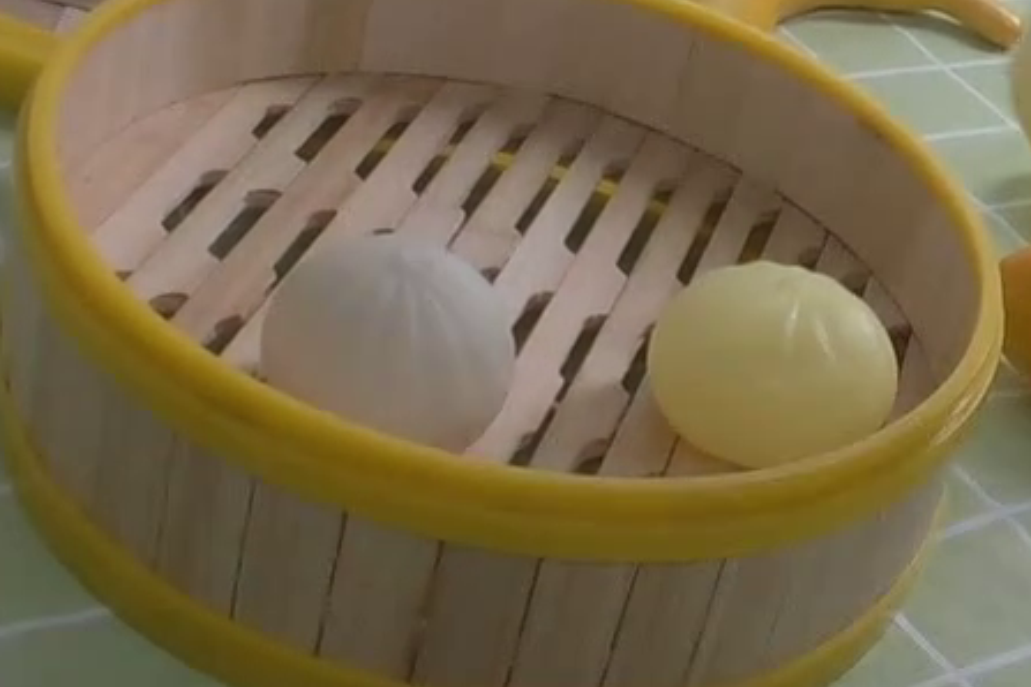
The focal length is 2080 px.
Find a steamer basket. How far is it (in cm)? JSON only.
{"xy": [446, 501], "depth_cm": 37.0}
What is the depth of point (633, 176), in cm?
53.7
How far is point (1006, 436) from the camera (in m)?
0.526
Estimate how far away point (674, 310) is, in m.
0.446
